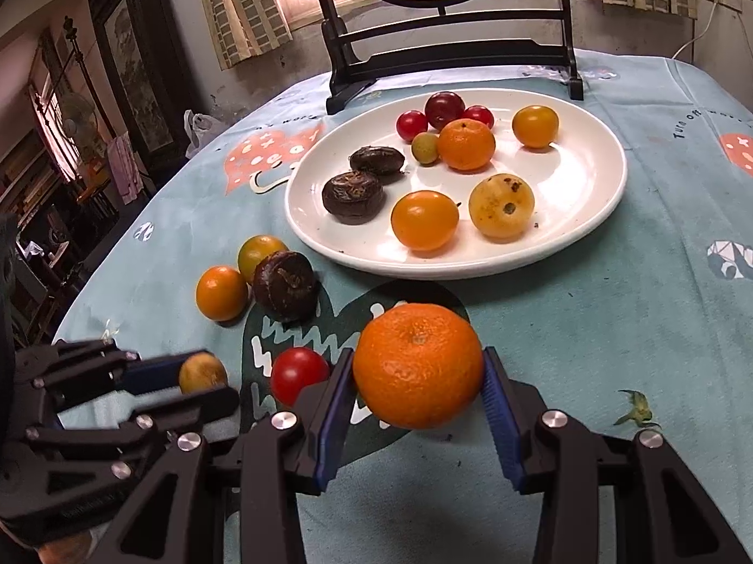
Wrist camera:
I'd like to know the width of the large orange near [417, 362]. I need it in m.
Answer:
~0.043 metres
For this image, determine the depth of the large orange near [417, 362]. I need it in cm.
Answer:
~9.8 centimetres
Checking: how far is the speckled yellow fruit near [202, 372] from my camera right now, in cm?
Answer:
~12.6 centimetres
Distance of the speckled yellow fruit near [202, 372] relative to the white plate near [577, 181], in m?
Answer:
~0.258 metres
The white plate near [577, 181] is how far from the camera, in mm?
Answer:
~217 millimetres
